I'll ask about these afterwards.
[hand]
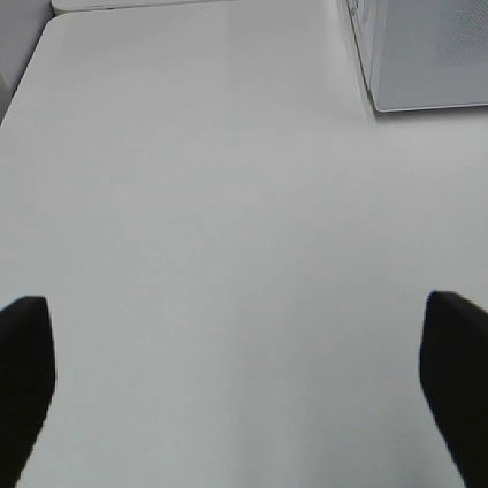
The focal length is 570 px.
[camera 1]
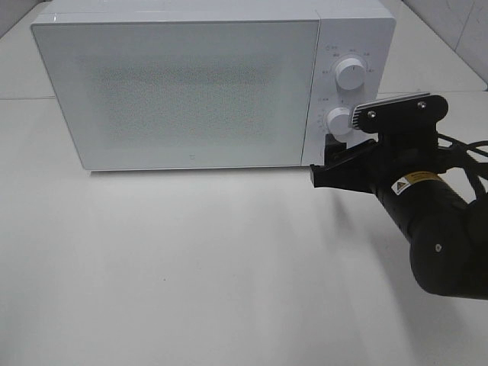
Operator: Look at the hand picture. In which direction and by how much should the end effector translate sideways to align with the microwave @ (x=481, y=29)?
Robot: The lateral move that lines the hand up with the microwave @ (x=481, y=29) is 18.8 cm right.
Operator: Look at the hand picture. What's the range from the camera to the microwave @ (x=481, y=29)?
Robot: From the lens, the microwave @ (x=481, y=29) is about 42.9 cm away.
